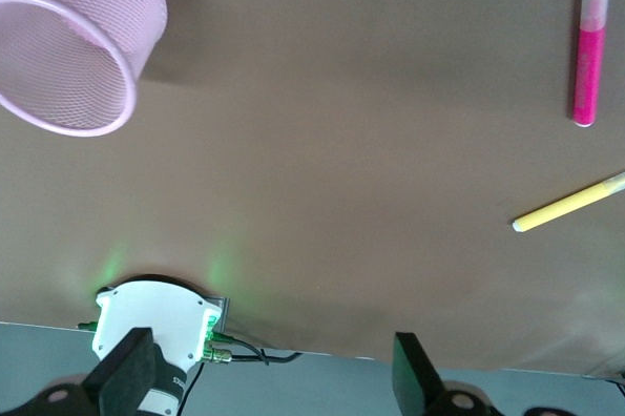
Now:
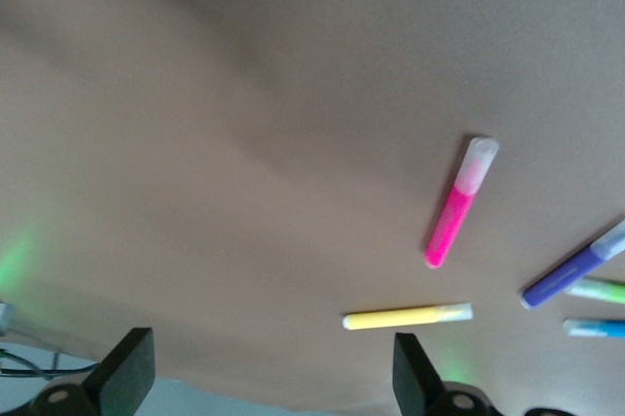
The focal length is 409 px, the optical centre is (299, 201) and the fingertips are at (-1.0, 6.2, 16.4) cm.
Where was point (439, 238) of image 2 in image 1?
[583, 92]
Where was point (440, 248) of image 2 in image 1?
[587, 102]
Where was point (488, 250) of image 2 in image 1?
out of view
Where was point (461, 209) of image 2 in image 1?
[595, 50]
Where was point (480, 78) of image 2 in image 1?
out of view
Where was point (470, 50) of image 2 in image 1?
out of view
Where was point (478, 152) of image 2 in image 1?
out of view
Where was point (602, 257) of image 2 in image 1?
out of view
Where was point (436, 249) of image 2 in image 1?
[583, 105]
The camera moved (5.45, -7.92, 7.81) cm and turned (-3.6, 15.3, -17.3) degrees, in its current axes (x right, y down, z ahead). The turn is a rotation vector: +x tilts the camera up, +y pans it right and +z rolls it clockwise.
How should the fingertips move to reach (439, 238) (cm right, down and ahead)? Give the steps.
In image 1: (583, 92)
Lens distortion: small
Without the rotation = (583, 92) rotated by (3.6, -15.3, 17.3) degrees = (467, 145)
Parallax in y = 145 - 238 = -93 px
Pixels from centre = 145 - 201 = -56 px
Depth = (focal length * move down - pixels from centre * move ahead) / parallax = (409 * (-7.92) - (-56) * 7.81) / (-93) = (-3239.28 - (-437.36)) / (-93) = -2801.92 / (-93) = 30.1 cm
Right of the camera = (x - centre x) * depth / focal length = (439 - 299) * 30.1 / 409 = 10.3 cm
Down from the camera = (y - centre y) * depth / focal length = (238 - 201) * 30.1 / 409 = 2.7 cm
Offset = (right, down, depth) - fingertips = (10.3, 2.7, 30.1) - (-1.0, 6.2, 16.4) = (11.3, -3.5, 13.7) cm
Would closing now pinch that exact spot? no
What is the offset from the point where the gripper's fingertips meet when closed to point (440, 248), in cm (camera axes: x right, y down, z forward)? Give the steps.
In image 1: (587, 102)
Lens distortion: small
Without the rotation = (587, 102) rotated by (3.6, -15.3, 17.3) degrees = (467, 154)
Parallax in y = 154 - 248 = -94 px
Pixels from centre = 154 - 201 = -47 px
Depth = (focal length * move down - pixels from centre * move ahead) / parallax = (409 * (-7.92) - (-47) * 7.81) / (-94) = (-3239.28 - (-367.07)) / (-94) = -2872.21 / (-94) = 30.6 cm
Right of the camera = (x - centre x) * depth / focal length = (440 - 299) * 30.6 / 409 = 10.5 cm
Down from the camera = (y - centre y) * depth / focal length = (248 - 201) * 30.6 / 409 = 3.5 cm
Offset = (right, down, depth) - fingertips = (10.5, 3.5, 30.6) - (-1.0, 6.2, 16.4) = (11.5, -2.7, 14.2) cm
Would closing now pinch that exact spot? no
